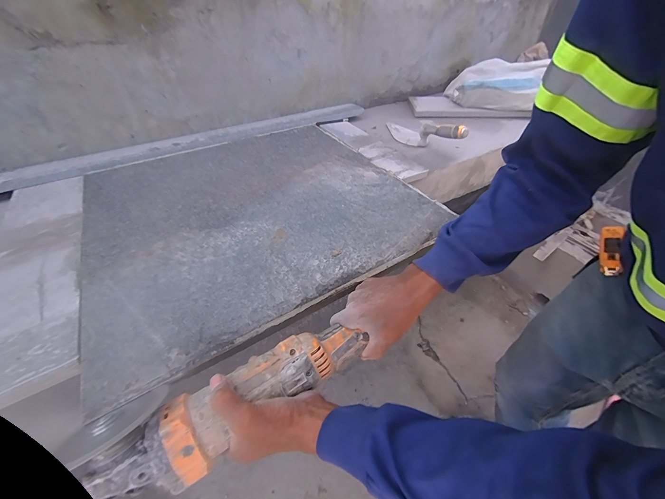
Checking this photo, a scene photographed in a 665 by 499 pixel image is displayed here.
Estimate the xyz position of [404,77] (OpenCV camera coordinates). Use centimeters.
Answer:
(27.2, -64.7, 105.2)

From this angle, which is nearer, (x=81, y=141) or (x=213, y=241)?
(x=213, y=241)

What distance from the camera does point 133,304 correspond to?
1.266 feet

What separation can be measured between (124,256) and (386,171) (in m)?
0.545

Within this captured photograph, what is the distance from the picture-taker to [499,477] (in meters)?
0.197

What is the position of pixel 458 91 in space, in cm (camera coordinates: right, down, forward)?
(43.3, -54.6, 96.3)

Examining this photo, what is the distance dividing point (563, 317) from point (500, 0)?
4.216 ft

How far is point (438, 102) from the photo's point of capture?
103.3cm

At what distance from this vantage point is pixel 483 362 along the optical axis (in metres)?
1.115

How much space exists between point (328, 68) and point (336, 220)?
63.4cm

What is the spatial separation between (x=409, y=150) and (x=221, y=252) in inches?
23.44

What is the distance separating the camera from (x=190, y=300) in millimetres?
392

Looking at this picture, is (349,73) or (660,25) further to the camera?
(349,73)

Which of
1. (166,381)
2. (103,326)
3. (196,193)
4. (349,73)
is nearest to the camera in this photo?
(166,381)

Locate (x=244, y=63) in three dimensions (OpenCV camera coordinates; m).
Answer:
(-0.244, -0.516, 0.776)

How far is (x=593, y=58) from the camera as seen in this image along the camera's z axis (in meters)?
0.245

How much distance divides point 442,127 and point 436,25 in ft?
1.850

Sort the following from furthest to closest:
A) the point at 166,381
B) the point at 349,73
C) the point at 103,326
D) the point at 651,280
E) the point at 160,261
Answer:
the point at 349,73 > the point at 160,261 > the point at 103,326 > the point at 166,381 > the point at 651,280

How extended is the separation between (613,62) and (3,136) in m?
1.004

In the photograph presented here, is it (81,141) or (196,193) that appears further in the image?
(81,141)

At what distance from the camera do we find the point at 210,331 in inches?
14.10

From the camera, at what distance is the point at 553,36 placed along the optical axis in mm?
1245

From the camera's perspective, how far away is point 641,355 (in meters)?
0.346
